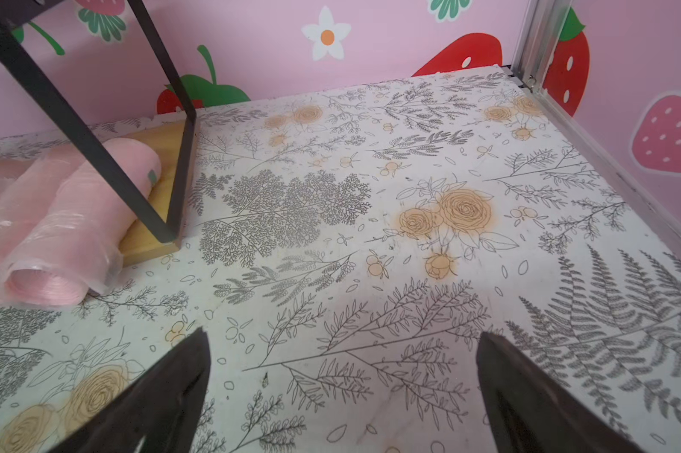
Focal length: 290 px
Query: Would the gripper still be short of the pink trash-bag roll @ 68,259 after advancing 5 cm in the direction it points?
Result: Yes.
Query: Where's the pale pink roll @ 45,176 relative to the claw, left or right?
Result: left
Query: L/R offset to the pink trash-bag roll @ 68,259 from the tips? Give it in cm. A rough figure will do. Positive means right.
Result: -19
Query: How much farther forward along the gripper's axis is the pale pink roll @ 45,176 than the fingertips? Give it in cm. A rough figure will do.
Result: 18
